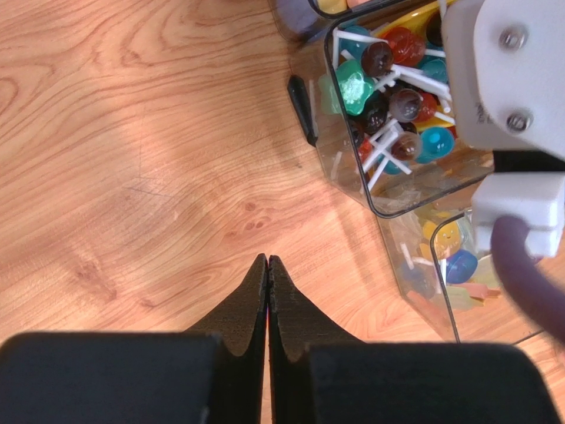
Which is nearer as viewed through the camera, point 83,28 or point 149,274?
point 83,28

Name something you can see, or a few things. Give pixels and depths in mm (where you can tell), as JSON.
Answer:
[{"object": "clear boxes", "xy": [330, 141]}, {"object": "bare wood table", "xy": [65, 176], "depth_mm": 185}]

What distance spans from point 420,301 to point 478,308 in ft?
0.23

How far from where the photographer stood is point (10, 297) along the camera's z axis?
0.634 ft

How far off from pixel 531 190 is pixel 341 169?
9.9 centimetres

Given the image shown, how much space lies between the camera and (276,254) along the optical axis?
21.7cm

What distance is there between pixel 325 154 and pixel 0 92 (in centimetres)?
15.6

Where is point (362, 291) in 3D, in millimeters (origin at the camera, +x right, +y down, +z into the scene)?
(48, 48, 233)

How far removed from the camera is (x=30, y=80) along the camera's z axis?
17.2cm

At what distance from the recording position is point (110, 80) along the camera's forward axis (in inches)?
7.05

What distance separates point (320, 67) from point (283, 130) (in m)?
0.04

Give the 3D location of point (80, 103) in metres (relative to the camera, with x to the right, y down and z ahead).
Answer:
(-0.096, -0.052, 0.179)

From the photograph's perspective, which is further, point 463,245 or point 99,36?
point 463,245

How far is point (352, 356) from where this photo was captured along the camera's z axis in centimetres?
3.2

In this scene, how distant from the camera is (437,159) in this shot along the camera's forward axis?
0.662 feet

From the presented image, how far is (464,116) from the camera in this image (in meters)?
0.10

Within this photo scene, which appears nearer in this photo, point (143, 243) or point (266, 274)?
point (266, 274)

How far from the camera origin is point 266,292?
0.348 feet
